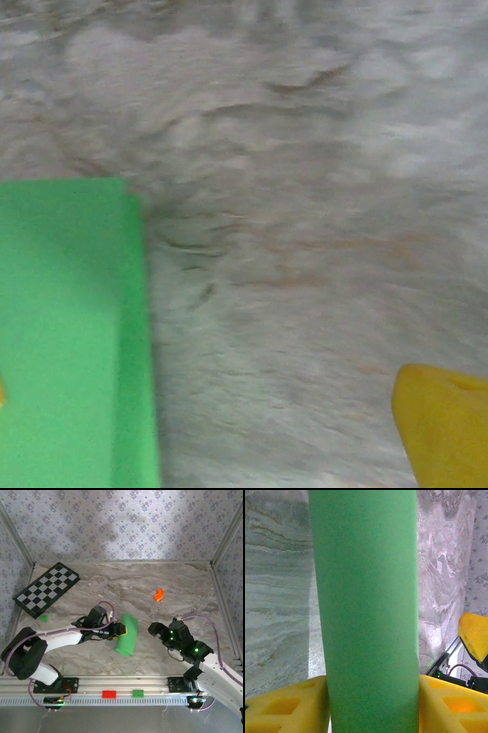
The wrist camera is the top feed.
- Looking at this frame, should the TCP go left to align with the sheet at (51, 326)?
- yes
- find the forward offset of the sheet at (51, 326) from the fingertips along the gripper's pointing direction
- Still 8.5cm.
